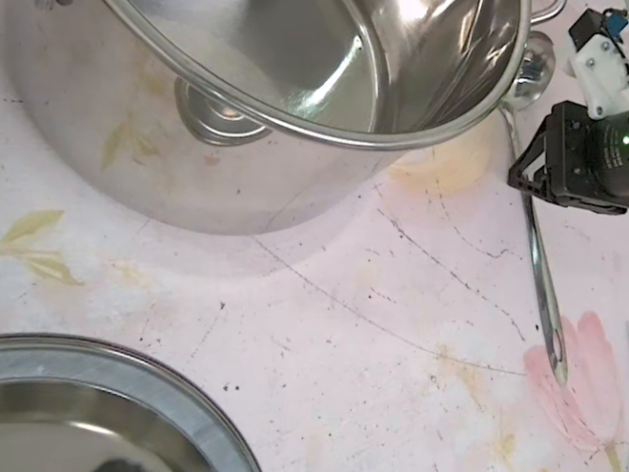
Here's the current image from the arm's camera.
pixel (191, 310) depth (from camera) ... 0.406 meters
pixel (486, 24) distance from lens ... 0.382 meters
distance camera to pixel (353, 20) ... 0.501 meters
